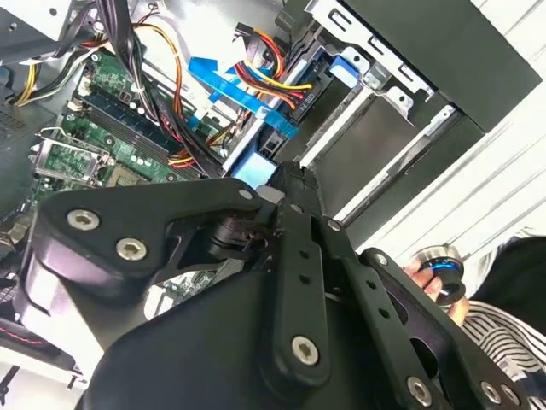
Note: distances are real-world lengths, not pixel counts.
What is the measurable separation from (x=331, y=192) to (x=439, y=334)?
22.4 centimetres

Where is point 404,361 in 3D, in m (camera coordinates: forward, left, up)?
(0.071, -0.028, -0.033)

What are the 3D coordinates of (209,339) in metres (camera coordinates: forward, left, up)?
(0.064, 0.012, -0.026)

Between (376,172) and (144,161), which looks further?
(144,161)

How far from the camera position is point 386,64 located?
175mm

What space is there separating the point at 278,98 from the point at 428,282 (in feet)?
1.127

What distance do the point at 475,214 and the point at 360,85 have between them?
0.321 m

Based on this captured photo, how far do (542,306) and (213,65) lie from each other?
88.8 centimetres

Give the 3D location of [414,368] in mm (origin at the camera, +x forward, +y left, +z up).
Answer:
(70, -30, -35)

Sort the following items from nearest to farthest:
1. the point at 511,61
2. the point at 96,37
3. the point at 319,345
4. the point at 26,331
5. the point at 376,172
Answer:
the point at 319,345, the point at 511,61, the point at 376,172, the point at 96,37, the point at 26,331

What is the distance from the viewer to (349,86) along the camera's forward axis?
18.9 cm

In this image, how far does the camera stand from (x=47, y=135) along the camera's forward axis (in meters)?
0.337

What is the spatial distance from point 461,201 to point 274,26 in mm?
302

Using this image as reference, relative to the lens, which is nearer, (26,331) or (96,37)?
(96,37)

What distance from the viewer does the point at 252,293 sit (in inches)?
3.13

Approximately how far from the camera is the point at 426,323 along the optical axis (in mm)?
99

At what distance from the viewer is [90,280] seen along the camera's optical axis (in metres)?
0.065

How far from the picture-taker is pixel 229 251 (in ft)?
0.361

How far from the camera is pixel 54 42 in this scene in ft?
0.796

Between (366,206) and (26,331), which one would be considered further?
(26,331)

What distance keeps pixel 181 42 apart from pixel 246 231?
28.1 centimetres

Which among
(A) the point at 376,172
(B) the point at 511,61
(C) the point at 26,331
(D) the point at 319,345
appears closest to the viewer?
(D) the point at 319,345

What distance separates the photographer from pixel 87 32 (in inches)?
11.20
